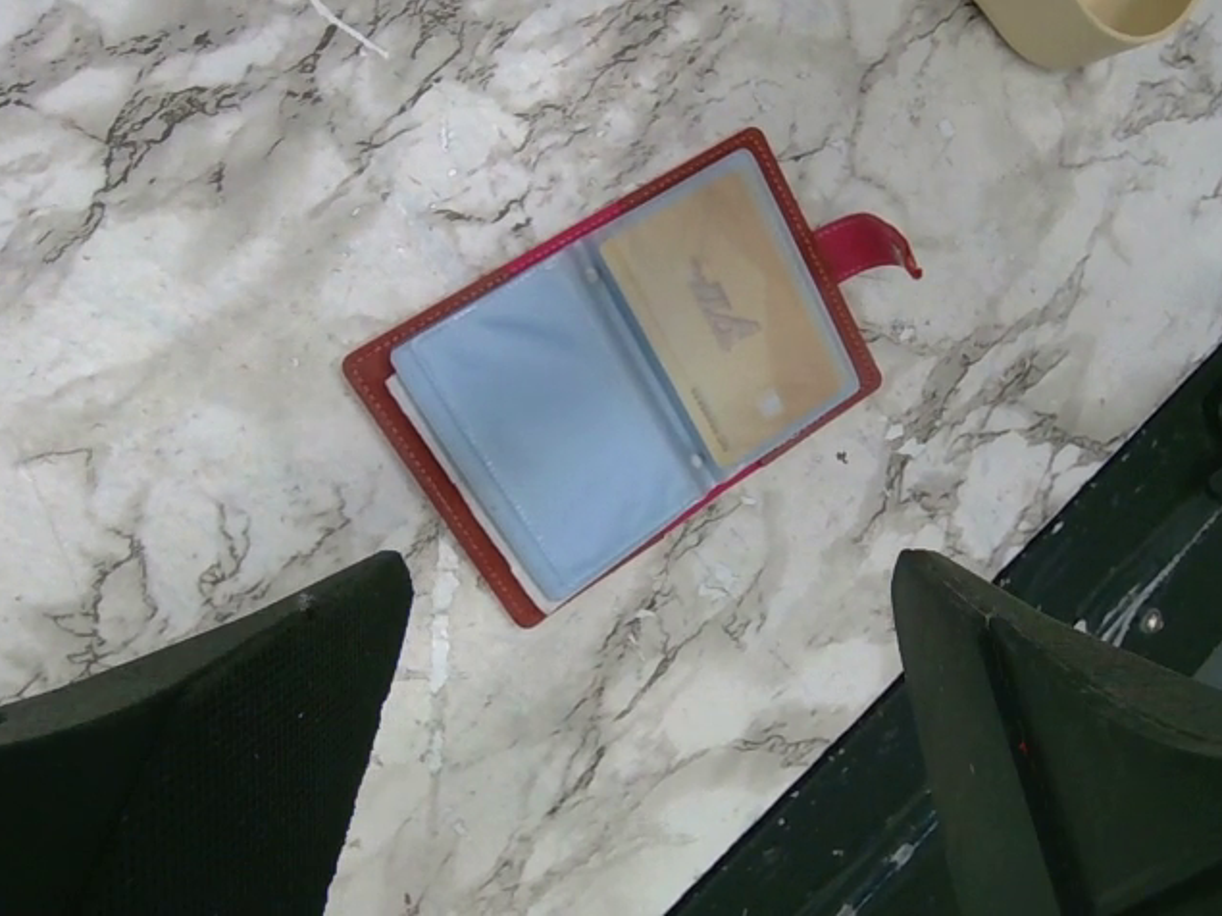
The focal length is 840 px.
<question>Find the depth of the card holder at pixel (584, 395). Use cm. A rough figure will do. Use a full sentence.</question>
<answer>In this image, the depth of the card holder at pixel (584, 395) is roughly 27cm.</answer>
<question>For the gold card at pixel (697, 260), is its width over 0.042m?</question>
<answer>yes</answer>
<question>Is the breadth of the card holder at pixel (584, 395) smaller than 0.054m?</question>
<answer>no</answer>
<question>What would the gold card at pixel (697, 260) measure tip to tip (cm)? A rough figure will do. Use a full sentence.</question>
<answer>The actual length of the gold card at pixel (697, 260) is close to 9cm.</answer>
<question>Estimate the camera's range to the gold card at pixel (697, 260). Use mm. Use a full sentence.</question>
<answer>Relative to the camera, the gold card at pixel (697, 260) sits at a depth of 275mm.</answer>
